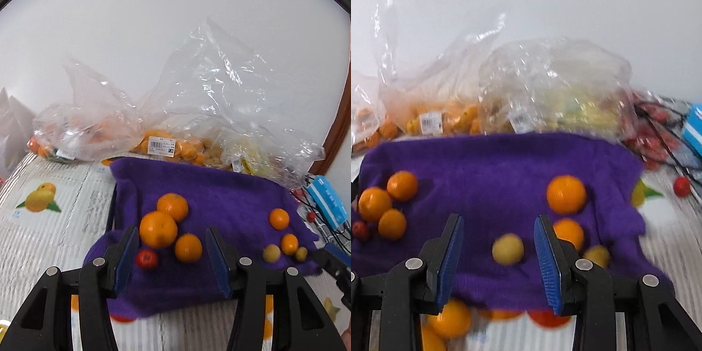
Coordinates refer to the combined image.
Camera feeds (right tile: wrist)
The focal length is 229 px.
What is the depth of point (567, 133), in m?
0.291
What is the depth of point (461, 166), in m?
0.317
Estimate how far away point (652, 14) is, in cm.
29.8
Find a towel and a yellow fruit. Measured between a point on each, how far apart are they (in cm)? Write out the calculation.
Towel: at (494, 162), depth ≈ 31.3 cm
Yellow fruit: at (508, 248), depth ≈ 18.5 cm
Gap across the image ≈ 7.4 cm
Depth gap = 31.3 - 18.5 = 12.8 cm
Straight-line distance = sqrt(gap across the image^2 + depth gap^2) = sqrt(7.4^2 + 12.8^2) = 14.8 cm
